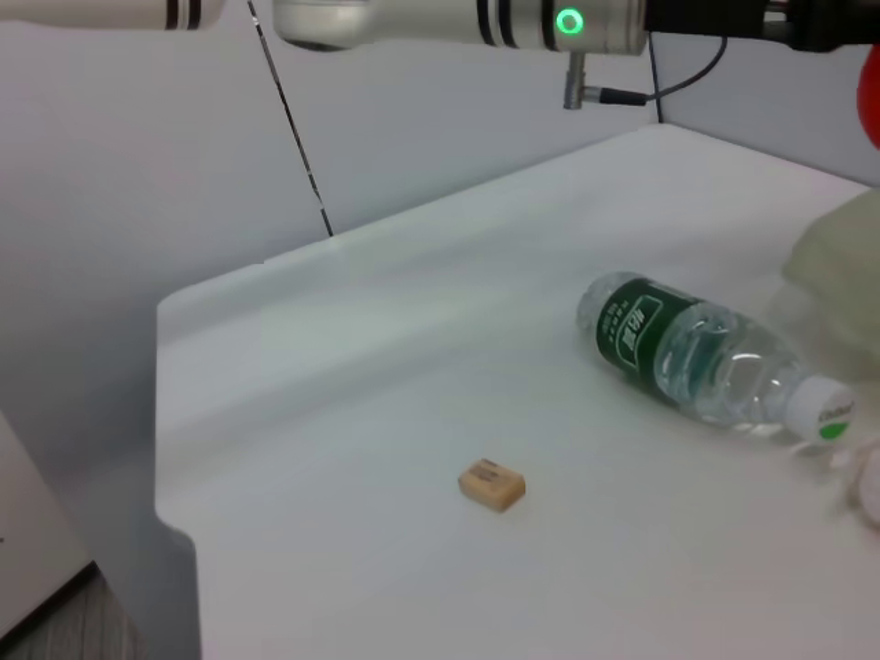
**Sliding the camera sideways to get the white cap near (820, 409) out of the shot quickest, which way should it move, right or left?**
left

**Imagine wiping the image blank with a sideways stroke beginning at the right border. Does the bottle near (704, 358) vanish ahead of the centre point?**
yes

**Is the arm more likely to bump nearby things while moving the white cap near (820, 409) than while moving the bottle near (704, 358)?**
no

